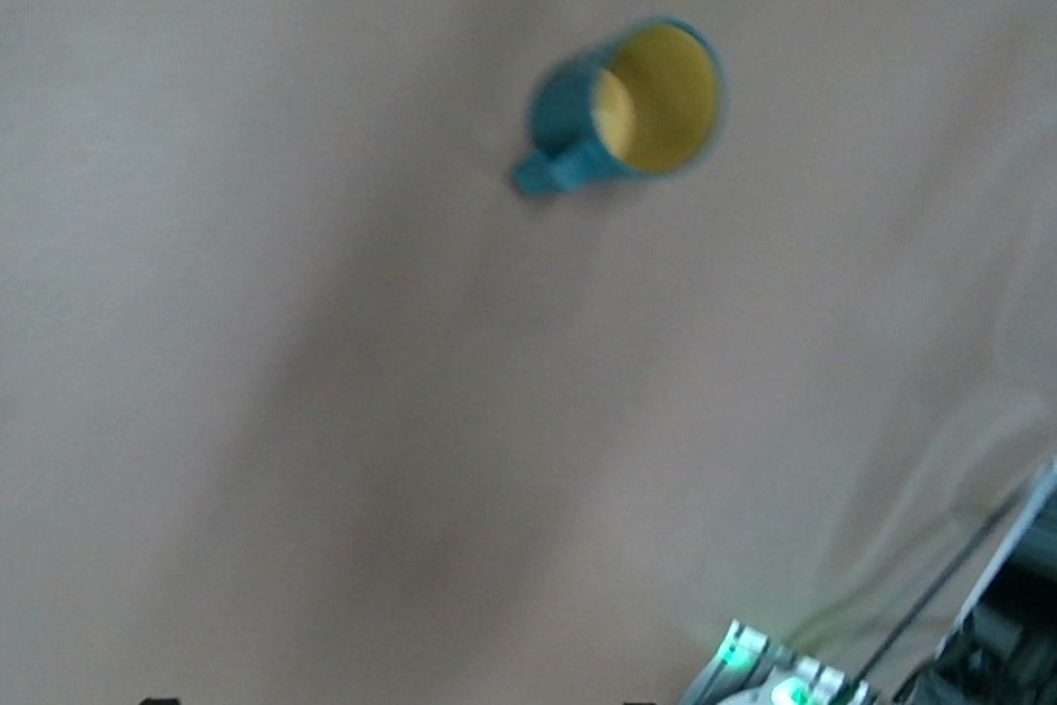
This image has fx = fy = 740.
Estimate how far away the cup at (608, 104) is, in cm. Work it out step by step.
Actual span ~ 11.4 cm
Edges: (529, 117), (722, 87)
Span in pixels = sqrt((722 - 529)**2 + (117 - 87)**2) = 195 px
Distance = focal length * actual span / span in pixels = 740 * 11.4 / 195 = 43.3 cm
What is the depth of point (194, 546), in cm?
47.4
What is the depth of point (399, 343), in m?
0.479
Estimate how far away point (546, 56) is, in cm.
46.1
